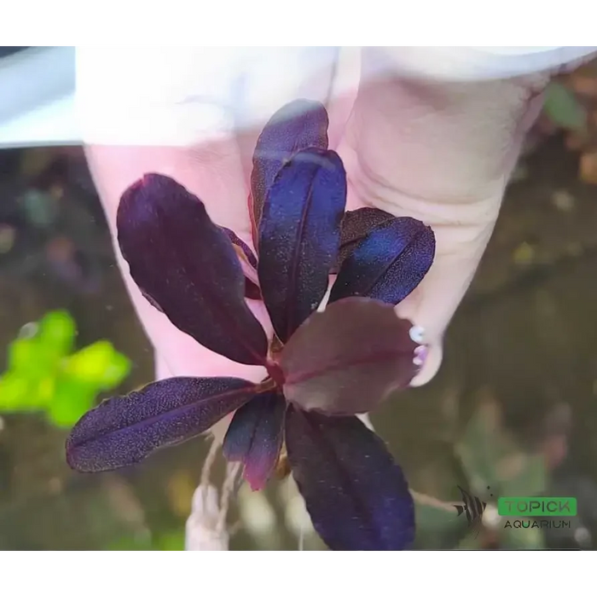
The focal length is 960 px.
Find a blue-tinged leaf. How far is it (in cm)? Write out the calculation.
Position in the image: (300, 236)
Endpoints: (281, 340), (317, 149)
Size in the image = sqrt((317 - 281)^2 + (340 - 149)^2) = 194 px
True size: about 3.9 cm
Depth = focal length * true size / size in the image = 960 * 3.9 / 194 = 19.3 cm
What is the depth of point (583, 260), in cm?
25.0
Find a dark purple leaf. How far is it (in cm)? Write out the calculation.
Position in the image: (188, 268)
Endpoints: (134, 184), (252, 363)
Size in the image = sqrt((252 - 134)^2 + (363 - 184)^2) = 214 px
True size: about 4.2 cm
Depth = focal length * true size / size in the image = 960 * 4.2 / 214 = 18.8 cm
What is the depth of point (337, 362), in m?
0.184
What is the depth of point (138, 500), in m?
0.233
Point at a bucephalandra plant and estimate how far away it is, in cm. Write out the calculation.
Position in the image: (302, 335)
Endpoints: (264, 127), (329, 547)
Size in the image = sqrt((329 - 264)^2 + (547 - 127)^2) = 425 px
True size: about 8.6 cm
Depth = focal length * true size / size in the image = 960 * 8.6 / 425 = 19.4 cm
